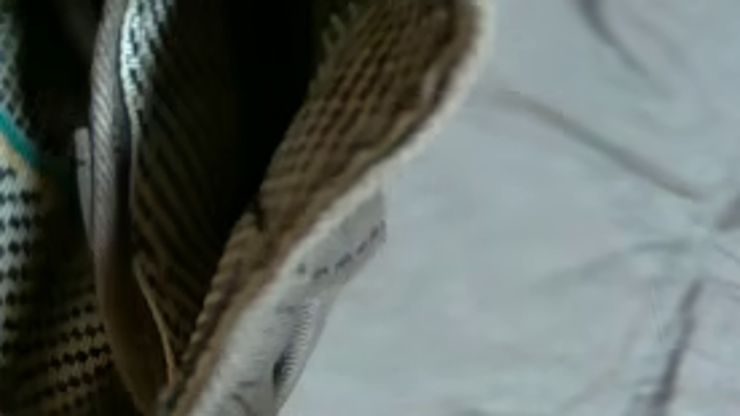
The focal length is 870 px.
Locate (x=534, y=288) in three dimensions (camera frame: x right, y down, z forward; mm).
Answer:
(61, 30, 352)

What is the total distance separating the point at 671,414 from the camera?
1.347ft

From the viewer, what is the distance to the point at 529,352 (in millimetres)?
361

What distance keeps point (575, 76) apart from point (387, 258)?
94mm

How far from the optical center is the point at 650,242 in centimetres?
37.0

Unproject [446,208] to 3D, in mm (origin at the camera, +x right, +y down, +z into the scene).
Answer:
(26, -1, 321)

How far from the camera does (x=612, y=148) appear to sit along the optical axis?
0.346m

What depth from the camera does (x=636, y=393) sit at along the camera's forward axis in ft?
1.299

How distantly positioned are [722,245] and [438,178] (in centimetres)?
14.3

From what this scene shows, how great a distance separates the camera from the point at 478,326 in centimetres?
34.6

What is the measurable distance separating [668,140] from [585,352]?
0.298ft

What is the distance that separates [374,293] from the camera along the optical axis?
1.046 feet

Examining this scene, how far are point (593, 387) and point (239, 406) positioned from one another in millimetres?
327

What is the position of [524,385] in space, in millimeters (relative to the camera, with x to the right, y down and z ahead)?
(59, 70, 366)

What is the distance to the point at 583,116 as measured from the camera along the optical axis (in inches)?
13.15

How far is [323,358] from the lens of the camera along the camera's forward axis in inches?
12.50
